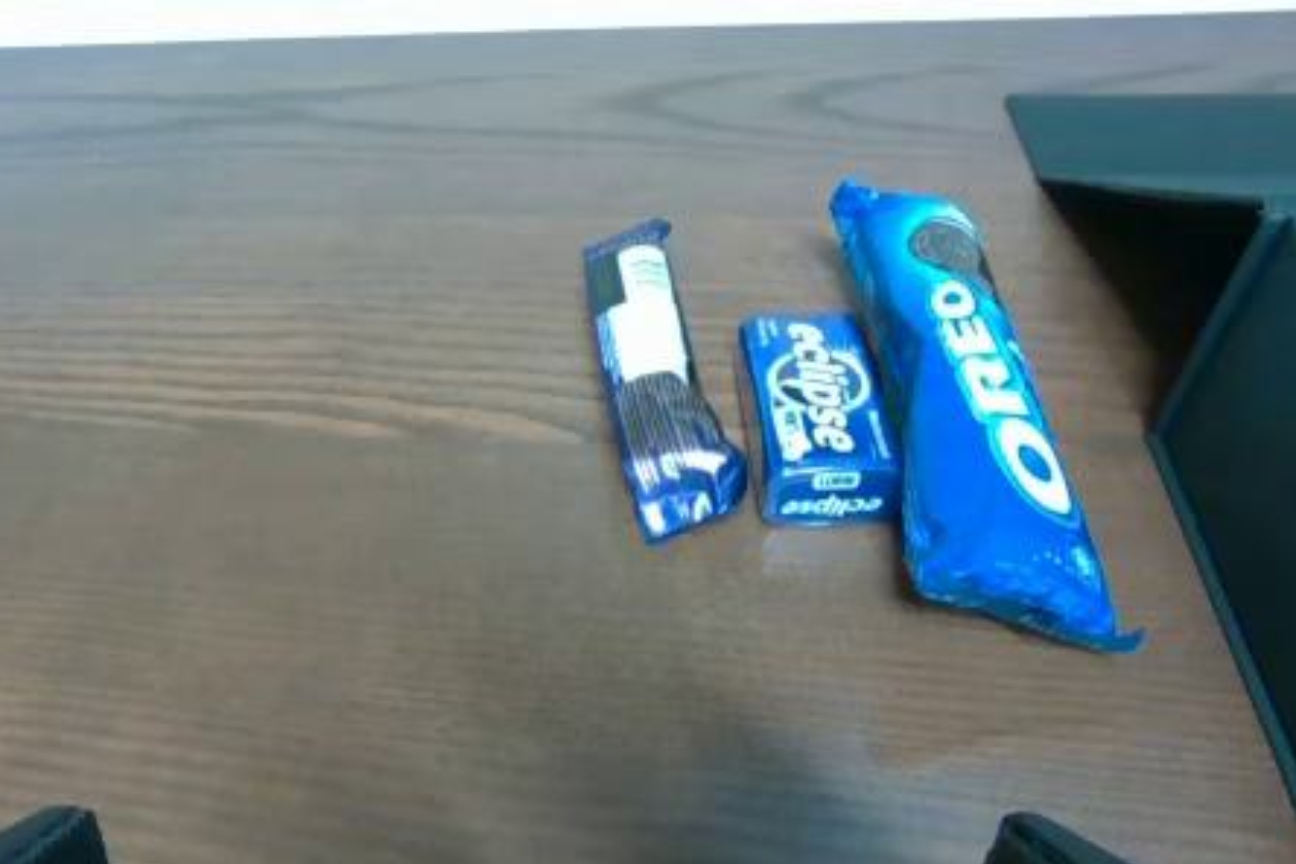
| straight-line distance the glossy blue cookie packet at x=999, y=538 to the box at x=824, y=448 | 6 centimeters |
| the box at x=824, y=448 grip opening | 4 centimeters |
